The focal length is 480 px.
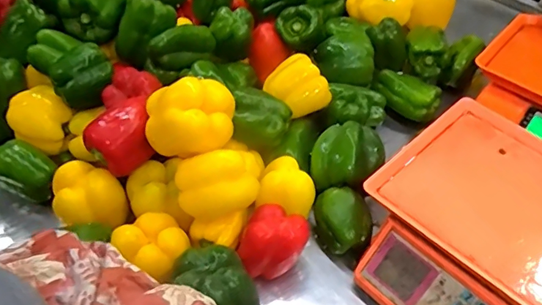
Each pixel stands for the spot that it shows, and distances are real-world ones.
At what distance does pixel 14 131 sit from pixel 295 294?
464mm

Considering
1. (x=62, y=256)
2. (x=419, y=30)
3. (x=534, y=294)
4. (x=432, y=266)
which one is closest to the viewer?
(x=62, y=256)

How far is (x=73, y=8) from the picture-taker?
0.74 meters

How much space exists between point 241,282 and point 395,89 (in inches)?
17.53

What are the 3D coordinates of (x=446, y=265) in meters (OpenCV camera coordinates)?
(0.201, 0.129, 0.528)

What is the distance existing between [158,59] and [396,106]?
0.39 metres

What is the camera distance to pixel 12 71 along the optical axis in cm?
73.3

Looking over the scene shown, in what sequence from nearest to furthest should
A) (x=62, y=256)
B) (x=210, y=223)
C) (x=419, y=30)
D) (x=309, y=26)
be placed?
(x=62, y=256) → (x=210, y=223) → (x=309, y=26) → (x=419, y=30)

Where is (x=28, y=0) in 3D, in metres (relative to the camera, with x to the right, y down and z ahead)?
(-0.370, -0.230, 0.775)

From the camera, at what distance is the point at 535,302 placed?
47.6 cm

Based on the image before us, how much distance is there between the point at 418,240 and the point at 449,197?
0.07 metres

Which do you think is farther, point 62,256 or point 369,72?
point 369,72

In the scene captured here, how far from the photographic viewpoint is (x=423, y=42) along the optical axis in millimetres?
831

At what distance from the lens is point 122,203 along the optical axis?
63.5 cm

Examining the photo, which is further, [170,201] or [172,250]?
[170,201]

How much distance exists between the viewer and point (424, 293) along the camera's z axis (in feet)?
1.76

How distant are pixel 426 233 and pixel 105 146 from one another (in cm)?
38.7

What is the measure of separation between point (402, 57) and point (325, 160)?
0.30m

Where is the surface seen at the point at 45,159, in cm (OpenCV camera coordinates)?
(-31.2, 1.1, 68.5)

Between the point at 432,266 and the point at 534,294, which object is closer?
the point at 534,294

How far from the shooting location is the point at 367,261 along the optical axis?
1.894 feet

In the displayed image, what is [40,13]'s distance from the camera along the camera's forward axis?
76.0 centimetres

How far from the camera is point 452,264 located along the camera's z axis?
52.2 cm
